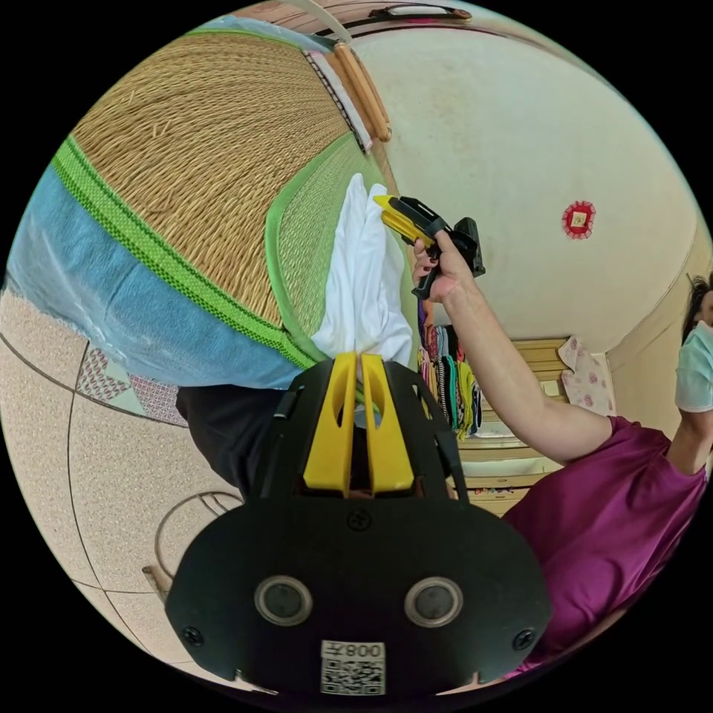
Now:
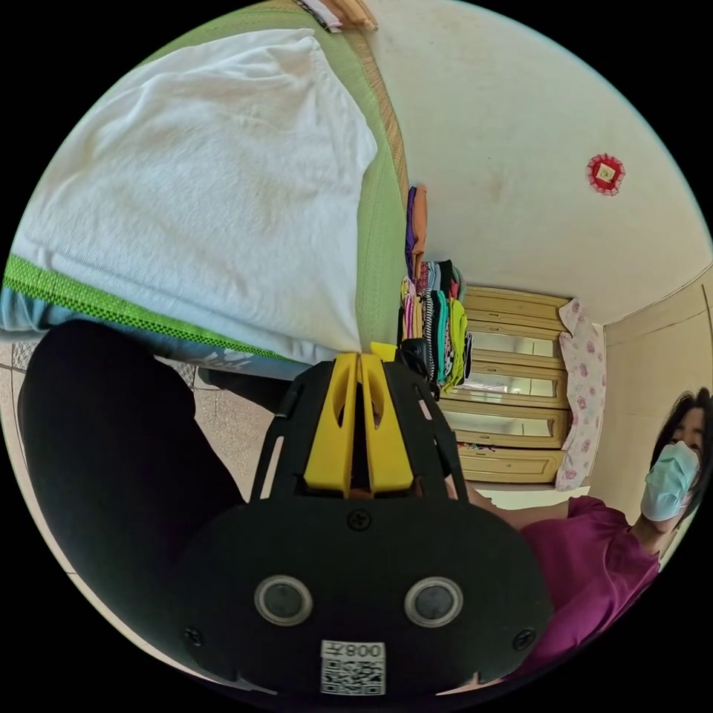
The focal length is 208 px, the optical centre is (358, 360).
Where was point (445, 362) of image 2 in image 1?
[458, 413]
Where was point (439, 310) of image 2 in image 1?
[449, 372]
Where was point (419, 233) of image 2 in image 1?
[428, 309]
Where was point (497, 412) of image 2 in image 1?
[513, 455]
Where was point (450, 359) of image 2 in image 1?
[461, 410]
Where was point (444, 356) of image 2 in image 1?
[456, 408]
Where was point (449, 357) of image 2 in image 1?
[460, 409]
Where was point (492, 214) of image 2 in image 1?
[487, 281]
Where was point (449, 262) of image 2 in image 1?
[454, 326]
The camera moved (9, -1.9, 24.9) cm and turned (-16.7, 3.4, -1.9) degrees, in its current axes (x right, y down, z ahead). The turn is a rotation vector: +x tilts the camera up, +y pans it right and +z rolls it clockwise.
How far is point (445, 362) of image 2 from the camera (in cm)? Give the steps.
Same point in image 1: (458, 413)
Lens distortion: too large to triangulate
Depth by eye ≈ 91.1 cm
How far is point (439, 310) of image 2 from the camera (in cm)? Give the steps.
Same point in image 1: (449, 372)
Lens distortion: small
Corrected for the turn = (449, 372) rotated by (16.7, -3.4, 1.9) degrees = (437, 314)
Disparity in y = 314 − 310 = 4 px, too small to triangulate
Depth by eye ≈ 94.5 cm
